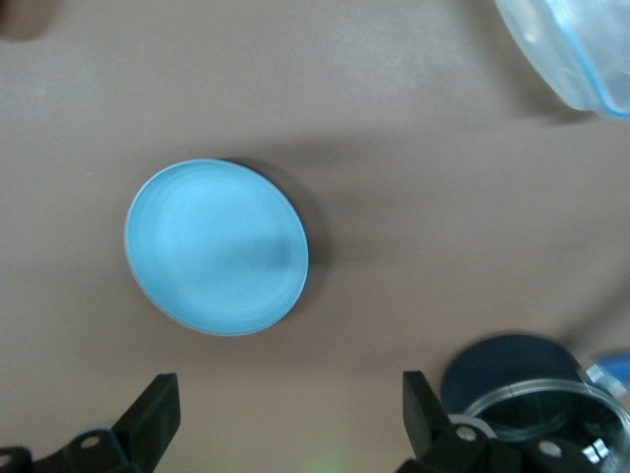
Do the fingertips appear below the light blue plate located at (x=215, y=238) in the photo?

yes

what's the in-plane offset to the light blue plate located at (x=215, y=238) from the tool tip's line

left 10.1 centimeters and up 2.8 centimeters

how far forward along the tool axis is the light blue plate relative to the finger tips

roughly 26.7 centimeters

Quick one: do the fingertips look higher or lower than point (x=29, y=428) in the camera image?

higher

